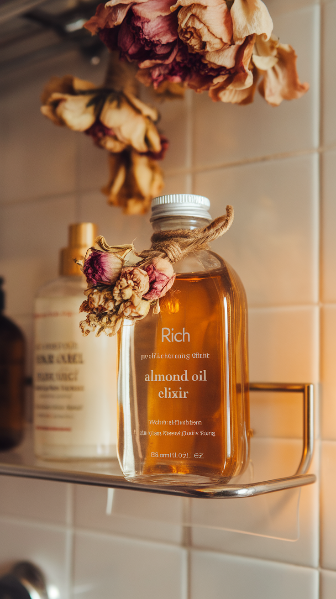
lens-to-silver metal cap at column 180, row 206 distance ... 394 mm
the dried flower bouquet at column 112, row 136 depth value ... 465 mm
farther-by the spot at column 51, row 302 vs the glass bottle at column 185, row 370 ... 84 mm
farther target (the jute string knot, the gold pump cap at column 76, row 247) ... the gold pump cap
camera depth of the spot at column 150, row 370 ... 386 mm
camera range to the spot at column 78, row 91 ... 468 mm
